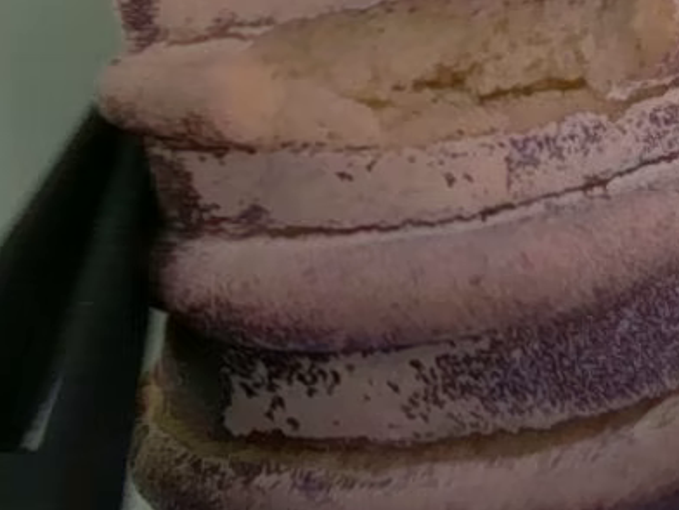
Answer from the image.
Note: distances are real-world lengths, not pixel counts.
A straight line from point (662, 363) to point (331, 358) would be 0.03 metres long.
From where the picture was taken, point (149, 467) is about 0.10 metres away.
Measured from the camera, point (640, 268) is 0.09 metres away.
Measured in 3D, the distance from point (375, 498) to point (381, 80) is 0.03 metres.
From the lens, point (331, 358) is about 0.09 metres away.
